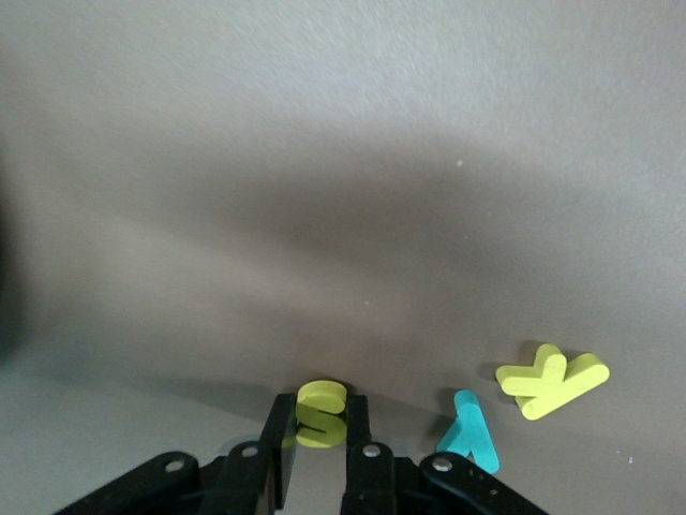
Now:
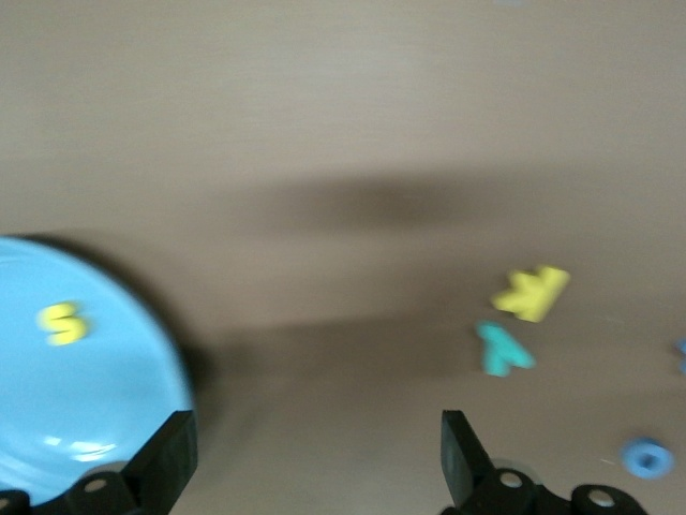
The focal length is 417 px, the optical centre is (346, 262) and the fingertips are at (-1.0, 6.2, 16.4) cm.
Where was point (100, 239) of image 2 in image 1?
out of view
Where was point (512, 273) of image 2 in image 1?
[544, 349]
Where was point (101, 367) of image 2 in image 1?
out of view
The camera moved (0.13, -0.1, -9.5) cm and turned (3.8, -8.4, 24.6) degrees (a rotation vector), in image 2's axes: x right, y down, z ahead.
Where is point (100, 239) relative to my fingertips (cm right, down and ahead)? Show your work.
Same point in image 1: out of view, so can't triangulate
Depth ≈ 23.3 cm
Right of the camera ≈ -13.9 cm
Down from the camera ≈ -1.3 cm
Offset = (right, down, depth) - fingertips = (-13.9, -1.3, 23.3) - (-1.0, 6.2, 16.4) = (-12.9, -7.5, 6.9) cm
If I closed now, would that point be between the fingertips? no
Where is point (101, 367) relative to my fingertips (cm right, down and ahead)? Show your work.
Same point in image 1: out of view, so can't triangulate
Depth ≈ 24.6 cm
Right of the camera ≈ -14.6 cm
Down from the camera ≈ 6.3 cm
Offset = (right, down, depth) - fingertips = (-14.6, 6.3, 24.6) - (-1.0, 6.2, 16.4) = (-13.6, 0.1, 8.2) cm
If I closed now, would that point be between the fingertips? no
